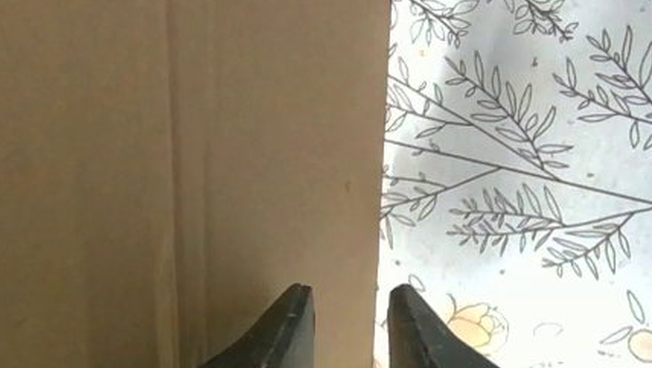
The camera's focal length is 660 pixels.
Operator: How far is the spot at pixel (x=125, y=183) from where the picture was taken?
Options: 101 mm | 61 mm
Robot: 101 mm
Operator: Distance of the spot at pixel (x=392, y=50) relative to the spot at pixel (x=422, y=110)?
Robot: 18 mm
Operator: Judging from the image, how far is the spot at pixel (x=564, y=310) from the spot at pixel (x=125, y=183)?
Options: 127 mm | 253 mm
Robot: 127 mm
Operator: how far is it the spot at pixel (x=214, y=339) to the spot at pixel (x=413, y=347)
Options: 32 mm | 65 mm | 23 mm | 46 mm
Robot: 46 mm
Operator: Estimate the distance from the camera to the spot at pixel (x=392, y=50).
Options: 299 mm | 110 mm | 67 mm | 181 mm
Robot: 181 mm
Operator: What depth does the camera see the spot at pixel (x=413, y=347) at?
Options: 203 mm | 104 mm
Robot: 104 mm
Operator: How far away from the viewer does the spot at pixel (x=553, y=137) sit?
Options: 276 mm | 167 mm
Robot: 167 mm
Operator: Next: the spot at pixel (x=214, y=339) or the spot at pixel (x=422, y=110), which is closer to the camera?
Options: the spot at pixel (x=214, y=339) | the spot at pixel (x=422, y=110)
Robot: the spot at pixel (x=214, y=339)
